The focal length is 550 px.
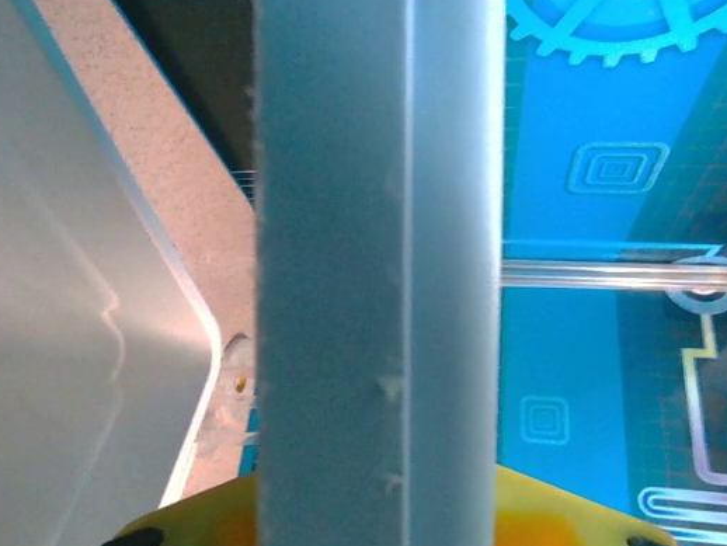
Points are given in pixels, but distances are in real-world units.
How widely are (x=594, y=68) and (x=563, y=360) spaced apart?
1.659 ft

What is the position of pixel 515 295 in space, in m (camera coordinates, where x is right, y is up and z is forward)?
(0.273, -0.040, 0.970)

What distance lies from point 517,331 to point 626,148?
38.0cm

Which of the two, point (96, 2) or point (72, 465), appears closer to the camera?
point (72, 465)

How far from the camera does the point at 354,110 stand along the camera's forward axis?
0.048 metres

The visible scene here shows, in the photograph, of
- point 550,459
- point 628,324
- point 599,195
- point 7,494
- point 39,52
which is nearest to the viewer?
point 39,52

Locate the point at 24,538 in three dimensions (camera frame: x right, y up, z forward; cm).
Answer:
(-20.0, -15.7, 32.7)

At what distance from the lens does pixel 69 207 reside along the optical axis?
0.305m

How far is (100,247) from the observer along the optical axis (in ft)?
1.080

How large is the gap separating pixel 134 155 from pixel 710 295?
901mm

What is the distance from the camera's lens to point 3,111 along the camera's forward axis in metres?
0.258

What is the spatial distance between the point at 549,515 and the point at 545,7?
546 millimetres

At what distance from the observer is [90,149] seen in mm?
273

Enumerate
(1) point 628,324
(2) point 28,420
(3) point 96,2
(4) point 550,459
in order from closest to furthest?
1. (2) point 28,420
2. (3) point 96,2
3. (4) point 550,459
4. (1) point 628,324

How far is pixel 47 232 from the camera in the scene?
321 mm

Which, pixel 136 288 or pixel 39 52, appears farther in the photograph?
pixel 136 288

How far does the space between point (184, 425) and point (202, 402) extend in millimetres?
21

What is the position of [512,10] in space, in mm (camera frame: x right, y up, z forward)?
(144, 252, 518)

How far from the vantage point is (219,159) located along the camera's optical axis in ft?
2.504

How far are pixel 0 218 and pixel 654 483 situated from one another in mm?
880

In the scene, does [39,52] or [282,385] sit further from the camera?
[39,52]

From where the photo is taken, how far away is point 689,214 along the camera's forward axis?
781mm

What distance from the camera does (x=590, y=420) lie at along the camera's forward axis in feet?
2.813
